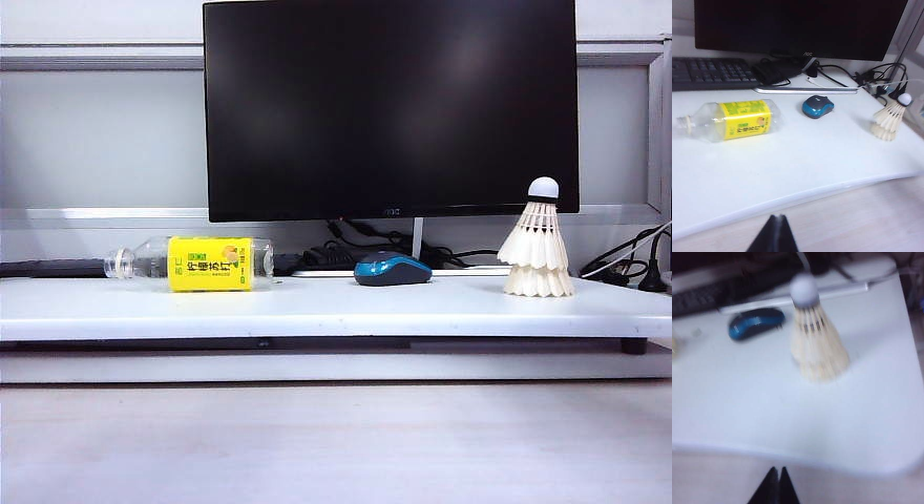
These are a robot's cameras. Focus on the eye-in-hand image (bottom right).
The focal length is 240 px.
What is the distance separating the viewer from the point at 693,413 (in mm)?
299

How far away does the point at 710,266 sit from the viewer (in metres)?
0.498

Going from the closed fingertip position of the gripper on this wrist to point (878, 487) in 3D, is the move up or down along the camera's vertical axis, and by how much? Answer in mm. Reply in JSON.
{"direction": "down", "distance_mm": 68}

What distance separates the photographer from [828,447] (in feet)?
0.694

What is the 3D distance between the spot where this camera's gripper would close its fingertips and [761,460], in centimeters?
20.7

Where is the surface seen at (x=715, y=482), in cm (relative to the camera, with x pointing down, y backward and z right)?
(12.4, -28.6, -9.7)

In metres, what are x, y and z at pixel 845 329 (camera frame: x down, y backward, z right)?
(-0.070, -0.338, 0.067)

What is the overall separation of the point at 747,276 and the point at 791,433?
42.2cm

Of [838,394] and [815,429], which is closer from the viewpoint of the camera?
[815,429]

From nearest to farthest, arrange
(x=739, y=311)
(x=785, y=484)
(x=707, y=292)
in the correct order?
(x=785, y=484) → (x=739, y=311) → (x=707, y=292)

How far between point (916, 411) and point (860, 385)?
0.199 feet

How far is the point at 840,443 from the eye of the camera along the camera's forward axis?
21.1 cm

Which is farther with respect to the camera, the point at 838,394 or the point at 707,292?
the point at 707,292

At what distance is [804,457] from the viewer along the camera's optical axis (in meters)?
0.212

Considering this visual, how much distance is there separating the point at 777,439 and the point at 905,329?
206 millimetres

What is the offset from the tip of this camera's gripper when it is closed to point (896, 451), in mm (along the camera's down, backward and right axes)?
(22, -95, 86)

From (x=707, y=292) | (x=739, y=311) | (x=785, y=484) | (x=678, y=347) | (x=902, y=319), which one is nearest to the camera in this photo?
(x=785, y=484)

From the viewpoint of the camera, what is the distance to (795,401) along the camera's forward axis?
10.40 inches

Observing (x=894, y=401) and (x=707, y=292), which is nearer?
(x=894, y=401)

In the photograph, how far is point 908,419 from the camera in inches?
8.18

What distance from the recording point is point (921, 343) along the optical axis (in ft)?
1.154

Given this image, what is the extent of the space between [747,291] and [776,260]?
0.106 metres

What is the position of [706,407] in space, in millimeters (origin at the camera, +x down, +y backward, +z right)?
(36, -300, -114)

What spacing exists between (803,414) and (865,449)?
0.239ft

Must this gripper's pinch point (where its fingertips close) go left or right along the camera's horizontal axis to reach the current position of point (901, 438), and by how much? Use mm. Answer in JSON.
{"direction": "right", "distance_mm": 93}

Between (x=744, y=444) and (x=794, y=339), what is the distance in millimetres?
122

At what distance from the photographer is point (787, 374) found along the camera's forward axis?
30.1cm
